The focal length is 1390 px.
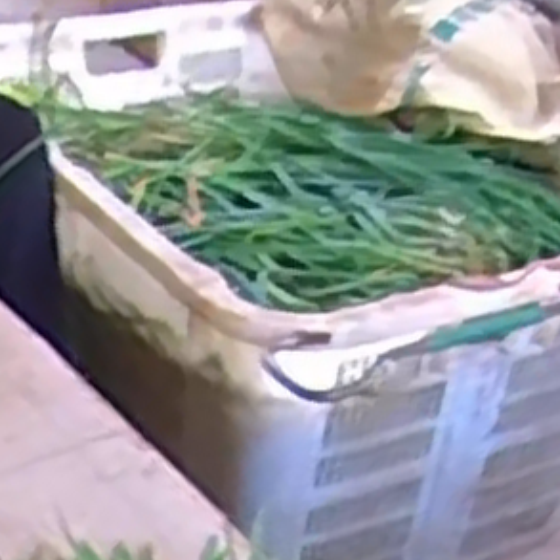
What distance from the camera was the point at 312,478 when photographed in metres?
1.075

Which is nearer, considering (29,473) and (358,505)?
(29,473)

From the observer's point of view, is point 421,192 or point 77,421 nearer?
point 77,421

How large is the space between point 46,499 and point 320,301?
1.519 ft

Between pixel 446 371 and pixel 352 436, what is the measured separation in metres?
0.092

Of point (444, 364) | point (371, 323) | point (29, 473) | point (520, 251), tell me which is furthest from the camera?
point (520, 251)

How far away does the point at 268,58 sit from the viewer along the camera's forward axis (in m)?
1.584

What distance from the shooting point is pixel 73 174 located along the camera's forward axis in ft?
3.785

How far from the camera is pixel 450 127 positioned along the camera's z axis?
132.2 cm

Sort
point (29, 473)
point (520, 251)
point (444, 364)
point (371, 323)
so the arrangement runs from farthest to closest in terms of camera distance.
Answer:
point (520, 251) > point (444, 364) > point (371, 323) > point (29, 473)

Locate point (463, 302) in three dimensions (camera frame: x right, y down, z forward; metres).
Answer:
(0.136, 0.018, 1.042)

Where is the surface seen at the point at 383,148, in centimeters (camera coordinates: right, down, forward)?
(9.3, -11.8, 128.2)

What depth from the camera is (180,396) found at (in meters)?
1.152

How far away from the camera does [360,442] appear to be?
3.555 ft

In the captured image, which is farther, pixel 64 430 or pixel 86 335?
pixel 86 335

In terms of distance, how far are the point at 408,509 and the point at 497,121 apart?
381 mm

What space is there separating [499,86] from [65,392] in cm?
70.0

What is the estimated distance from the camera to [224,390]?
3.476ft

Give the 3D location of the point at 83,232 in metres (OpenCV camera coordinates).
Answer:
(-0.165, -0.040, 1.173)

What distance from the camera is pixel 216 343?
1.030 meters

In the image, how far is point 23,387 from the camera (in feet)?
2.635

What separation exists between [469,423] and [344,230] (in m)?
0.197

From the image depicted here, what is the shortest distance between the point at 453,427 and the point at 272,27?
1.954 ft
